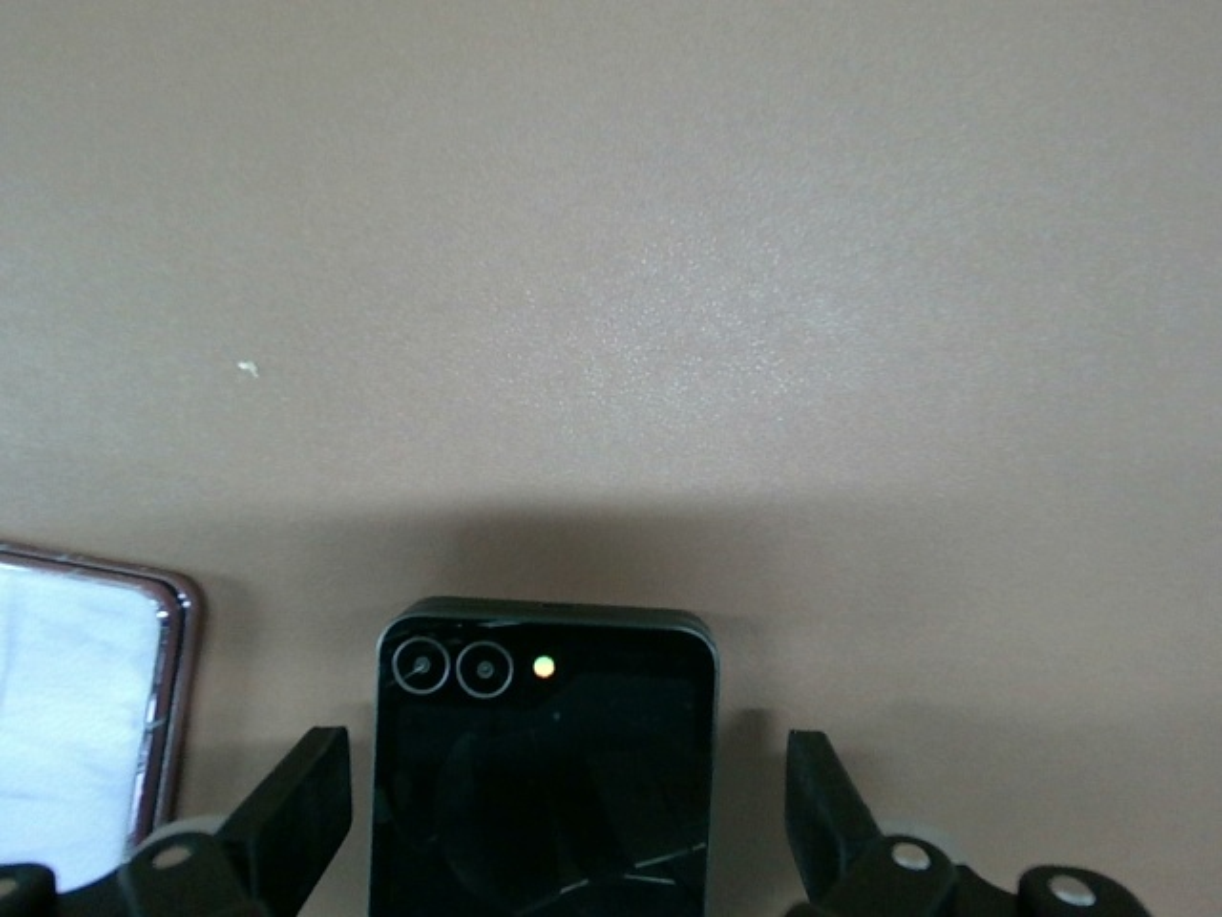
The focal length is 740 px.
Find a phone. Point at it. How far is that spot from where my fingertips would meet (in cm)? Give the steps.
Where the fingertips would meet: pixel (570, 746), depth ≈ 16.4 cm
Phone: pixel (545, 730), depth ≈ 15.2 cm
Forward = object depth - fingertip depth = 15.2 - 16.4 = -1.2 cm
Right of the fingertips ≈ -0.4 cm
Down from the fingertips ≈ -0.8 cm
Distance = sqrt(forward^2 + right^2 + down^2) = sqrt((-1.2)^2 + (-0.4)^2 + (-0.8)^2) = 1.5 cm
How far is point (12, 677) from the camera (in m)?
0.15
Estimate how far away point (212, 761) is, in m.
0.17
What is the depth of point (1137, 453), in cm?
16.3
